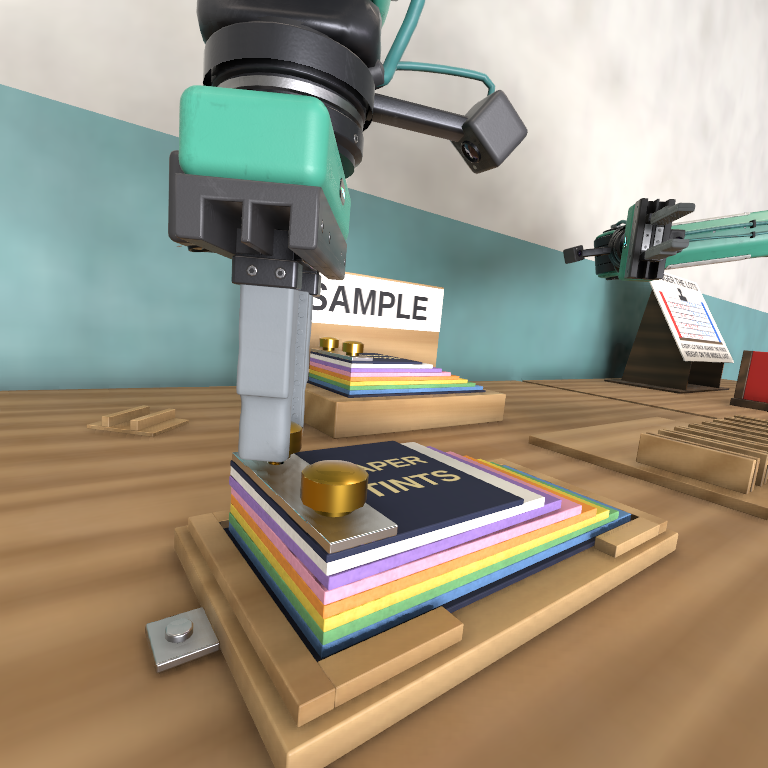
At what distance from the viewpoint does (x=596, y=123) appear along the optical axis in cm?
120.6

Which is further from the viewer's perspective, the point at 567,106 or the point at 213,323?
the point at 567,106

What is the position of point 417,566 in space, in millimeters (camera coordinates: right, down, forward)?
(13, 69, 165)

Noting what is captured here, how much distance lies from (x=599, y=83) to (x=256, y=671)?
1.521 m

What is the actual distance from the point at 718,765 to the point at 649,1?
5.878 feet

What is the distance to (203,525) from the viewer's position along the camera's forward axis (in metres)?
0.218

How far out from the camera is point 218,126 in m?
0.135

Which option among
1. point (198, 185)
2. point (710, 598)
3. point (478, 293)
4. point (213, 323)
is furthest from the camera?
point (478, 293)

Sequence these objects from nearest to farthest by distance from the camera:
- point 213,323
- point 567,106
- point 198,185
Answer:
point 198,185 → point 213,323 → point 567,106

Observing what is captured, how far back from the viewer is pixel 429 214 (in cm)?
91.2

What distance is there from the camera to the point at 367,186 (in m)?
0.813

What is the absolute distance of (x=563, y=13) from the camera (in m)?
1.052

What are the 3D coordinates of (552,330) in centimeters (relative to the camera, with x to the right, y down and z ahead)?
(48.4, -15.4, 124.8)

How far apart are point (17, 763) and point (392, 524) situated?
0.122m

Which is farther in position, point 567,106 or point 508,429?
point 567,106

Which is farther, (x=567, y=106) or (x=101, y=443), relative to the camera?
(x=567, y=106)

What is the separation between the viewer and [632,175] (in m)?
1.365

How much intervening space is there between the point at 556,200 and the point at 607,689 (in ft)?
4.015

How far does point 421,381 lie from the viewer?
545 millimetres

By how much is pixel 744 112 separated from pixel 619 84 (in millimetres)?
1035

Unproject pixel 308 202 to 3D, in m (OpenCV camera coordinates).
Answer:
(-0.024, -0.058, 0.139)

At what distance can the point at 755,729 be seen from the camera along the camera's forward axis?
151 mm

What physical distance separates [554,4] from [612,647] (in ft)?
4.432
